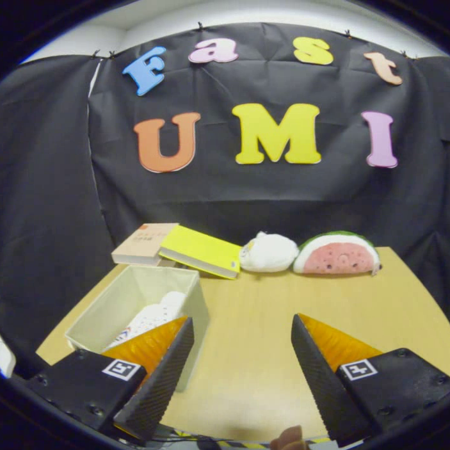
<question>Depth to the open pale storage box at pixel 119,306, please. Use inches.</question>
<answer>14.6 inches</answer>
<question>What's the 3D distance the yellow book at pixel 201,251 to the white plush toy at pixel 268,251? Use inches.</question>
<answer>7.6 inches</answer>
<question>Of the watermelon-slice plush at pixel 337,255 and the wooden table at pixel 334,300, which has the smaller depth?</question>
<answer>The wooden table</answer>
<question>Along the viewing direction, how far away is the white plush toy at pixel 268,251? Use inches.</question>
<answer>22.9 inches</answer>
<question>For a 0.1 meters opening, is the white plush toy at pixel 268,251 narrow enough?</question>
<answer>No</answer>
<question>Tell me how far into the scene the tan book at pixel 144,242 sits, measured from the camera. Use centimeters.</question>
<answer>56.6 centimeters</answer>
